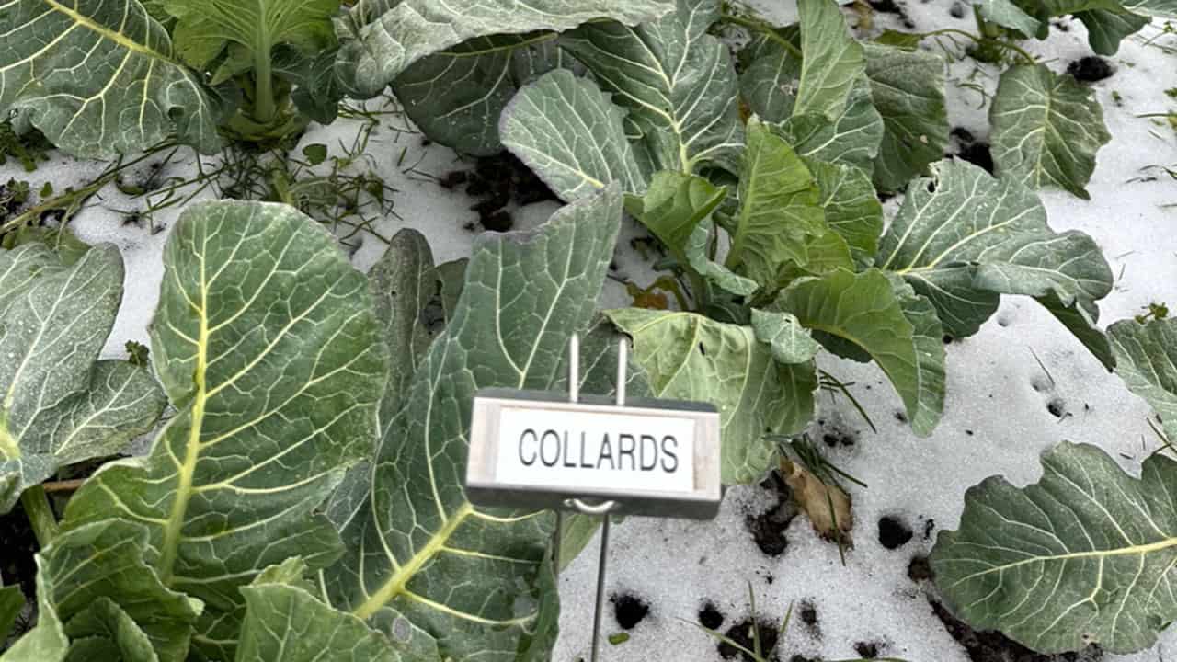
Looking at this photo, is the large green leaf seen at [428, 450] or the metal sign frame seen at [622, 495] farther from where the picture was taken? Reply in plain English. The large green leaf.
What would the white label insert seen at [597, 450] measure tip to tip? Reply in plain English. My estimate is 6.7cm.
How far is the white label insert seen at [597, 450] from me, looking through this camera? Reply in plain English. It's roughly 49.3cm from the lens.
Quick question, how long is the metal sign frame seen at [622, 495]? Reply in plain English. Best guess, 8.5cm.
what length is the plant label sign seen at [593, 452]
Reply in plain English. It's 8.5cm long.
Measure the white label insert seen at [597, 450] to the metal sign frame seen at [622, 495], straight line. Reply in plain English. Approximately 1.9cm.
